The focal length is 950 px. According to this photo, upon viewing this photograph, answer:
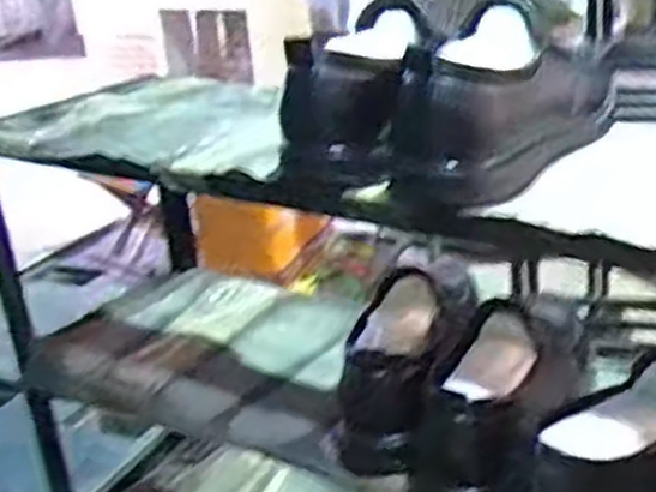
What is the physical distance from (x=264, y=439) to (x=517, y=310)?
0.242 m

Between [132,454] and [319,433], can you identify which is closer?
[319,433]

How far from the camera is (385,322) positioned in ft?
2.555

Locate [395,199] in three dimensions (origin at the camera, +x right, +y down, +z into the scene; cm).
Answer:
(4.6, -3.2, 64.7)

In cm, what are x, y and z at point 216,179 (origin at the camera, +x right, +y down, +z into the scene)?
(-8.1, -4.9, 70.7)

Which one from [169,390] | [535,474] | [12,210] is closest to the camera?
[535,474]

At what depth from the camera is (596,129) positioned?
0.689 m

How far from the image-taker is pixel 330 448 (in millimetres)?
764

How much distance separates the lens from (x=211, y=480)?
1.119 meters

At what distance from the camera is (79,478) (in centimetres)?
183.8

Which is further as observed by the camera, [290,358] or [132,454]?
[132,454]

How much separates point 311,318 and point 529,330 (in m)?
0.284

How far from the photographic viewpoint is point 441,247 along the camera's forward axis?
8.853 ft

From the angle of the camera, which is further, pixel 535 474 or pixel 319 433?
pixel 319 433

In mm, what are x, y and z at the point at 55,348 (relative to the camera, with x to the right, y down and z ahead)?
(-262, 98, 961)

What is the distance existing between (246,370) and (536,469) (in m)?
0.394

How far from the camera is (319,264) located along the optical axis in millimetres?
2868

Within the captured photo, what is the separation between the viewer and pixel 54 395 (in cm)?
94.1

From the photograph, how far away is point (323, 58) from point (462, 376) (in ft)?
0.799

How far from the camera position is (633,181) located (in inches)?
77.79

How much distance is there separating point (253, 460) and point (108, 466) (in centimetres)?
81.0

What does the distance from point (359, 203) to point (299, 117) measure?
3.15 inches

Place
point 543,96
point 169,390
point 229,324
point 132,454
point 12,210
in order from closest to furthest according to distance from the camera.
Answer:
point 543,96, point 169,390, point 229,324, point 132,454, point 12,210
